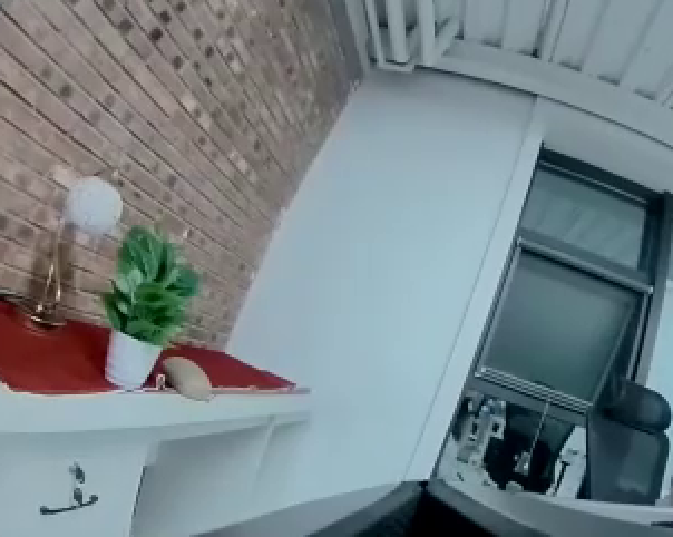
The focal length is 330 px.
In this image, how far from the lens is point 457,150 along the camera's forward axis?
1.705 meters

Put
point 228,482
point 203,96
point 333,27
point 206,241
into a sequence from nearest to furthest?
1. point 228,482
2. point 203,96
3. point 206,241
4. point 333,27

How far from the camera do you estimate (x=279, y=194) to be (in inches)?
68.84

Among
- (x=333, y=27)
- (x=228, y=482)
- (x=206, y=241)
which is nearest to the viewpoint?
(x=228, y=482)

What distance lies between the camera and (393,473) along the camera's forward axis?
1.246 metres

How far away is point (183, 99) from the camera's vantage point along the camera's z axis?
108.8 cm

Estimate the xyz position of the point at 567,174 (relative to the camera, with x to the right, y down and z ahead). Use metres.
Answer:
(1.486, -0.678, 1.897)

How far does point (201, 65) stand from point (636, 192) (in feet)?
8.030

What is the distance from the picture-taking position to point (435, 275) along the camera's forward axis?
1495mm

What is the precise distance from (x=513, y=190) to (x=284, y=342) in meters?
1.352

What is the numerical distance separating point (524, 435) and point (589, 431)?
0.823 metres

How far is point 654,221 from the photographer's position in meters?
1.582

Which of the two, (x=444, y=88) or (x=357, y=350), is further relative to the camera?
(x=444, y=88)

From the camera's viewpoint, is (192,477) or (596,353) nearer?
(192,477)

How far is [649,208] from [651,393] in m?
1.457

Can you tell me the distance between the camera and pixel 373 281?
1.560 metres

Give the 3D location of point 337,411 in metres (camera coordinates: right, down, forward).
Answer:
(-0.012, 0.615, 1.398)

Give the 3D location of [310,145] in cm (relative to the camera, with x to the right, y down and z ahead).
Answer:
(-15.1, -66.3, 184.5)

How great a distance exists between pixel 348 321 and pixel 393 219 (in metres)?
0.546

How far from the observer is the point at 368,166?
179.9 cm

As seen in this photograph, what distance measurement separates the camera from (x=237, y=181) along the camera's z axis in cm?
145.6

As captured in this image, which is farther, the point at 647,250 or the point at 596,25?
the point at 647,250

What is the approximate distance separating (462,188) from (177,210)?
1.271 meters
